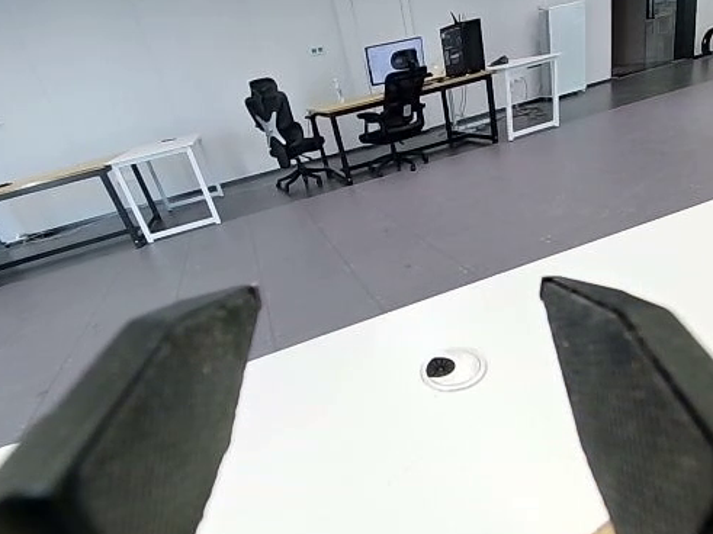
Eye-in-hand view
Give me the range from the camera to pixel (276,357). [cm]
48.5 cm
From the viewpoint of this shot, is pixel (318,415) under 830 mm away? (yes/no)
yes
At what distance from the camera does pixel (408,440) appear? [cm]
34.4 cm
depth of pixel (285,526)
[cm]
30.0 cm
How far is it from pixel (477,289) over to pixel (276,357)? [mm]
249 mm
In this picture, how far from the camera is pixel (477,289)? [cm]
52.6 cm
